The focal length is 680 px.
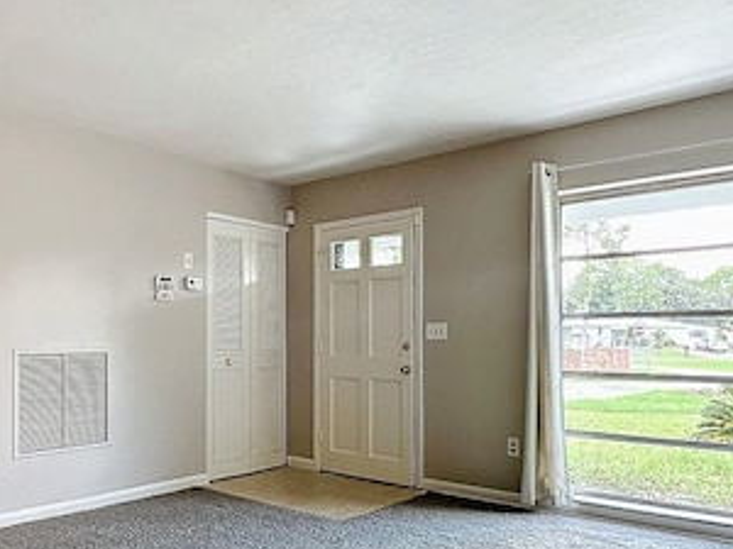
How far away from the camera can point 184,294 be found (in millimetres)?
5280

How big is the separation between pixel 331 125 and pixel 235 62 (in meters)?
1.17

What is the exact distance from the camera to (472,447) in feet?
16.6

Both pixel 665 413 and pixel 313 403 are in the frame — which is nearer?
pixel 665 413

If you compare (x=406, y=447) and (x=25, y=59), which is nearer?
(x=25, y=59)

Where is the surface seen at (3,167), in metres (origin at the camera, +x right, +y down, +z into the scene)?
(-2.30, -0.66, 4.21)

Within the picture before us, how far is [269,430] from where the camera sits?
19.6ft

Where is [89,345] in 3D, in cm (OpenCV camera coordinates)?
(-195, 50, 458)

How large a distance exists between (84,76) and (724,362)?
163 inches

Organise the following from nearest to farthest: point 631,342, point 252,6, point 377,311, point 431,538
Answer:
point 252,6
point 431,538
point 631,342
point 377,311

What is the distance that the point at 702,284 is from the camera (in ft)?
14.8

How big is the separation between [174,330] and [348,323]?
4.92ft

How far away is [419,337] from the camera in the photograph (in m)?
5.42

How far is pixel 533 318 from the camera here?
186 inches

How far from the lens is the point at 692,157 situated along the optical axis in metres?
4.37

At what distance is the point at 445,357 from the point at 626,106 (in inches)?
82.1

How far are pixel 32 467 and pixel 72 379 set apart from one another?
627 millimetres

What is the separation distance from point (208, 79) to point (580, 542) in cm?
336

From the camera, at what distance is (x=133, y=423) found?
4.78 metres

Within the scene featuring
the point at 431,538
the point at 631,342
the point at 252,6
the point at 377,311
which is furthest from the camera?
the point at 377,311

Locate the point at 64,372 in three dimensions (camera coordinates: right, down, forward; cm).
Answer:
(-205, 67, 440)

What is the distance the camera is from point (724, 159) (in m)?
4.27

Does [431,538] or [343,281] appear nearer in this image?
[431,538]
